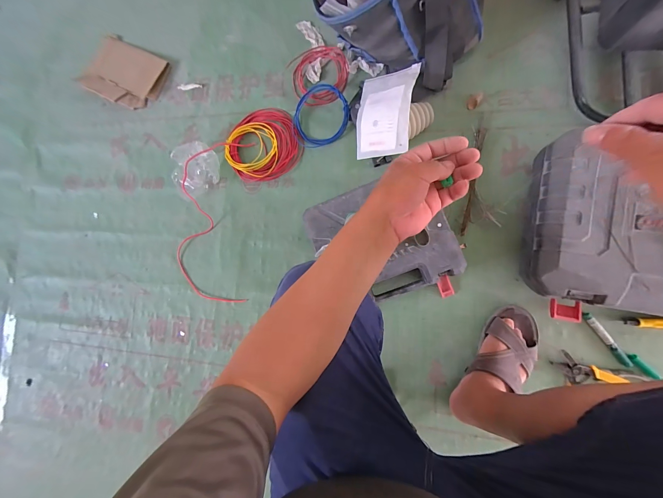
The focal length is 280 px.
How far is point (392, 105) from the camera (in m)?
0.646
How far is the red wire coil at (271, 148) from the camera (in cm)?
75.7
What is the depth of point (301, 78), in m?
0.737
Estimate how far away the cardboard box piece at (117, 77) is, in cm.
82.4
